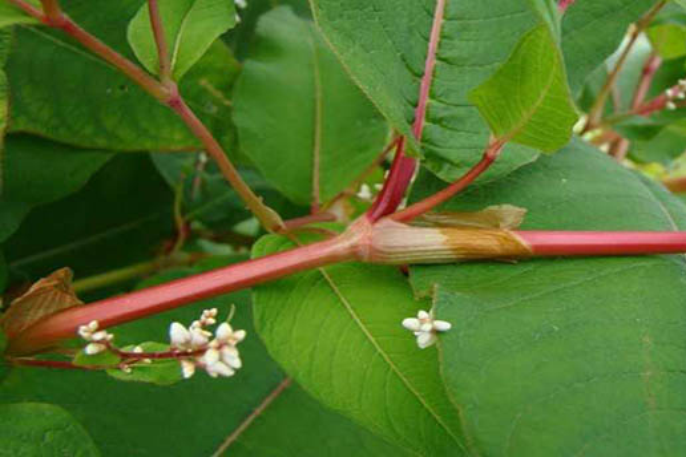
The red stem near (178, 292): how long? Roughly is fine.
4 cm.
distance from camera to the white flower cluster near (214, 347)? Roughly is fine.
15 cm.
